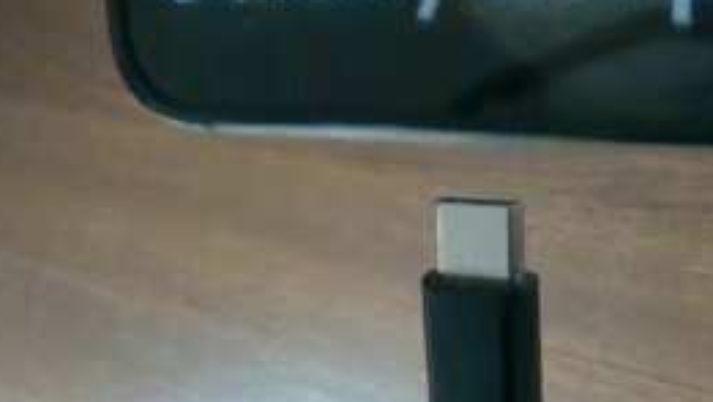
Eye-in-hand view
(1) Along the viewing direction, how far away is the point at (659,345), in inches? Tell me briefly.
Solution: The depth of the point at (659,345) is 12.6 inches.
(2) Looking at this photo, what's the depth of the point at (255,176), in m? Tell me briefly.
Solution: The camera is separated from the point at (255,176) by 0.465 metres.
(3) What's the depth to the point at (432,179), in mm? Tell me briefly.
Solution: The camera sees the point at (432,179) at a depth of 397 millimetres.
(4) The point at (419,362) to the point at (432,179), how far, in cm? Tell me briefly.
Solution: The Euclidean distance from the point at (419,362) to the point at (432,179) measures 8.1 centimetres.
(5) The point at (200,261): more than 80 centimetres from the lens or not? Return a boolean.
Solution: False
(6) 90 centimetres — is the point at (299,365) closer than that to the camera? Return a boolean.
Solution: True
